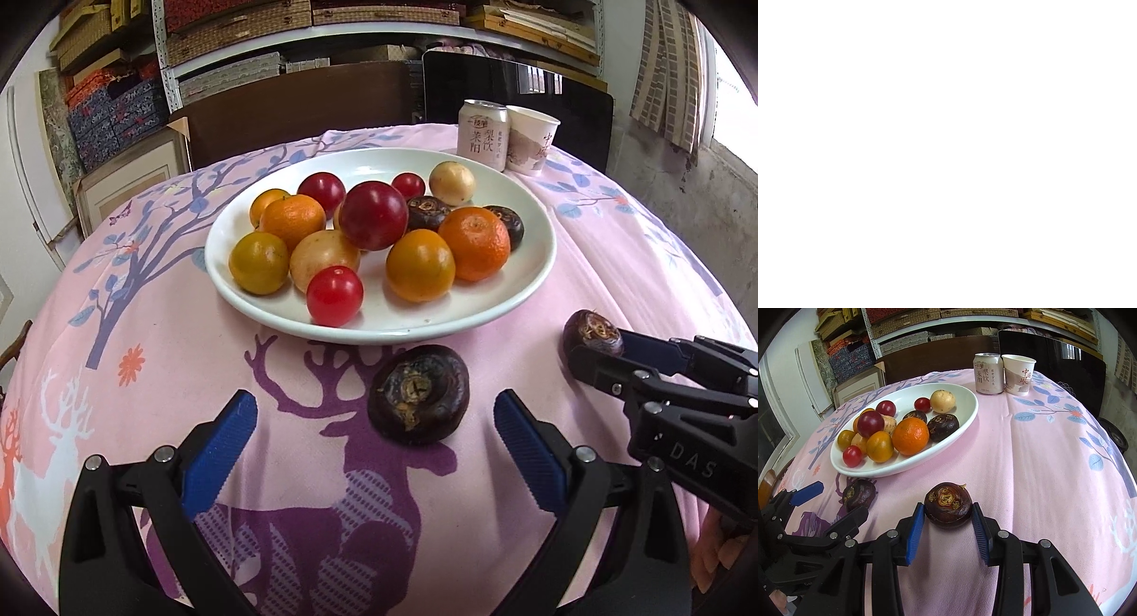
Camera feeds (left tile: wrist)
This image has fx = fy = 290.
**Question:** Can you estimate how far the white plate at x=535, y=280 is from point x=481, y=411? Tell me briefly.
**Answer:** The distance separating point x=481, y=411 and the white plate at x=535, y=280 is roughly 72 mm.

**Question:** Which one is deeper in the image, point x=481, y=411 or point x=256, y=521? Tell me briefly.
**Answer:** Of point x=256, y=521 and point x=481, y=411, the one farther from the camera is point x=481, y=411.

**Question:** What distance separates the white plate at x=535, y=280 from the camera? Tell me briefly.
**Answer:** From the lens, the white plate at x=535, y=280 is about 133 mm away.

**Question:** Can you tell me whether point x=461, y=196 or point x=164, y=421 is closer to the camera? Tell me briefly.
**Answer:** Of point x=461, y=196 and point x=164, y=421, the shallower in depth is point x=164, y=421.

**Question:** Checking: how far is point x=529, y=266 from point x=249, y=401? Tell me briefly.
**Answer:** The vector from point x=529, y=266 to point x=249, y=401 has a length of 169 mm.

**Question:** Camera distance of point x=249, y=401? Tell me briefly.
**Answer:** In this image, the depth of point x=249, y=401 is roughly 106 mm.

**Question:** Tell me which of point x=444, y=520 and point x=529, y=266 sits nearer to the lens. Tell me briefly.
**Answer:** Point x=444, y=520 and point x=529, y=266 differ in depth, and the closer of them is point x=444, y=520.

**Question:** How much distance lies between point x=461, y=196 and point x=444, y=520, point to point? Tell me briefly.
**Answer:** The vector from point x=461, y=196 to point x=444, y=520 has a length of 229 mm.

